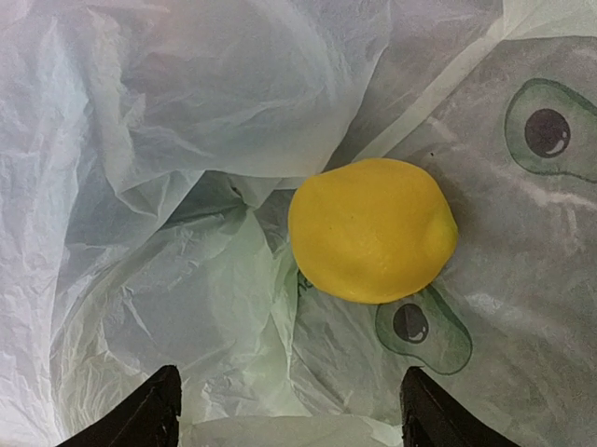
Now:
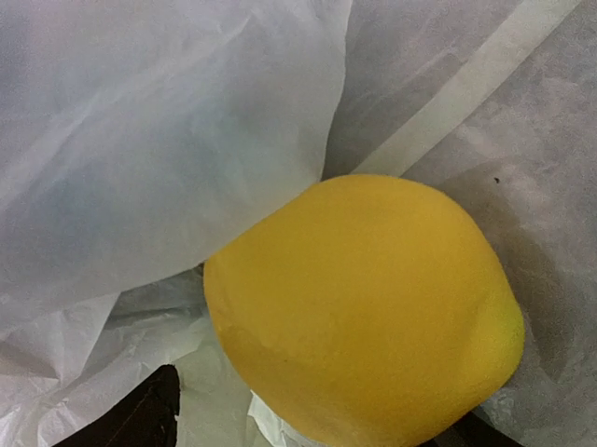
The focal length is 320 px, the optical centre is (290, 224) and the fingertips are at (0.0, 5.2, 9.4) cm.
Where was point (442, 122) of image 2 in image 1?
[405, 127]
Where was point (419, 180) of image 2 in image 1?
[393, 157]
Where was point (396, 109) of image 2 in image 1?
[382, 121]
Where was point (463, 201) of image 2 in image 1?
[418, 165]
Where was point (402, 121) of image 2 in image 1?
[385, 127]
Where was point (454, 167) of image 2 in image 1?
[411, 149]
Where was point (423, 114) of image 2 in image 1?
[395, 123]
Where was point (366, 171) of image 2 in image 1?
[363, 156]
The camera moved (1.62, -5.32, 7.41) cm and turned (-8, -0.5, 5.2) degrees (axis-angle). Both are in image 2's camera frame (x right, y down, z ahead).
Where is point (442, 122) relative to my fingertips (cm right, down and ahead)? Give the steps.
In image 1: (405, 127)
Lens distortion: too large to triangulate
Depth by eye ≈ 8.1 cm
Right of the camera ≈ 4.4 cm
Down from the camera ≈ -2.9 cm
Offset = (right, down, depth) − fingertips = (4.4, -2.9, 8.1) − (0.0, 5.2, 9.4) = (4.4, -8.1, -1.3) cm
Between the fingers? no
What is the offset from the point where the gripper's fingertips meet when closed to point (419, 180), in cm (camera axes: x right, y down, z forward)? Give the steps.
In image 1: (393, 157)
Lens distortion: small
With the camera's turn undone = (393, 157) rotated by (8, 0.5, -5.2) degrees = (392, 99)
Shift in y = 99 − 180 = -81 px
Pixels from centre = 99 − 224 = -125 px
Depth = (focal length × move down − pixels from centre × move ahead) / shift = (320 × (-5.32) − (-125) × 7.41) / (-81) = (-1702.4 − (-926.25)) / (-81) = -776.15 / (-81) = 9.6 cm
Right of the camera ≈ 4.1 cm
Down from the camera ≈ -1.4 cm
Offset = (right, down, depth) − fingertips = (4.1, -1.4, 9.6) − (0.0, 5.2, 9.4) = (4.1, -6.6, 0.2) cm
Between the fingers? no
